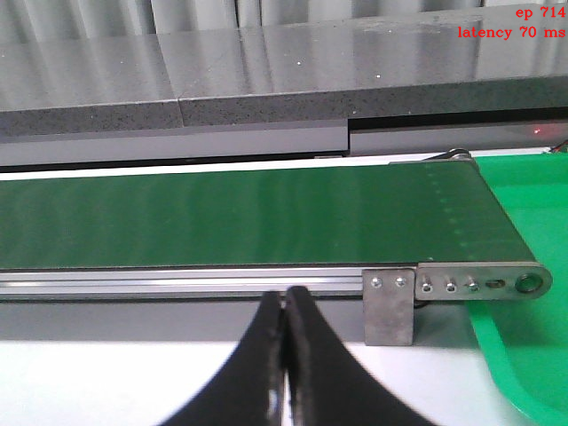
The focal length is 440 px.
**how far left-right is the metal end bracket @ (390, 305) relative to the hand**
Right 0.070 m.

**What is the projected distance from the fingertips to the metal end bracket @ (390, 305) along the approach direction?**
0.156 m.

